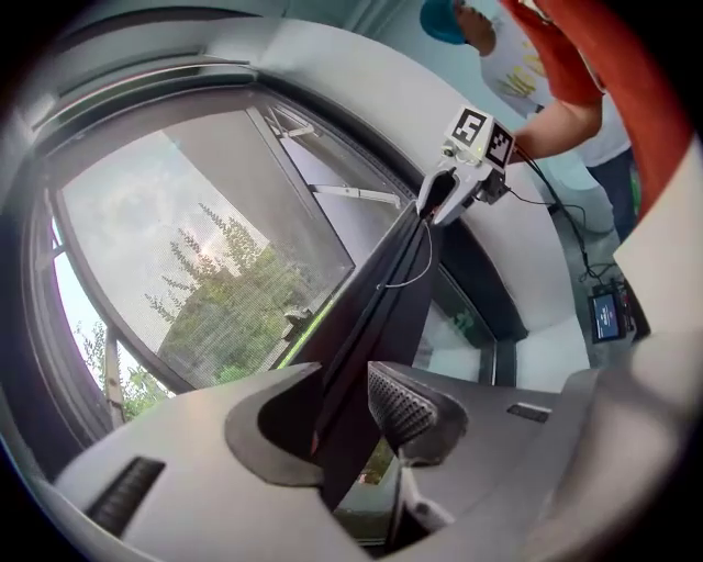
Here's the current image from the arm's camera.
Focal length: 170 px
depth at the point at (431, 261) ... 31 centimetres
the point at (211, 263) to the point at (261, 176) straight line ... 32 centimetres
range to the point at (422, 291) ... 26 centimetres
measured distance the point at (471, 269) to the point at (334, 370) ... 54 centimetres
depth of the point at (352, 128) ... 36 centimetres
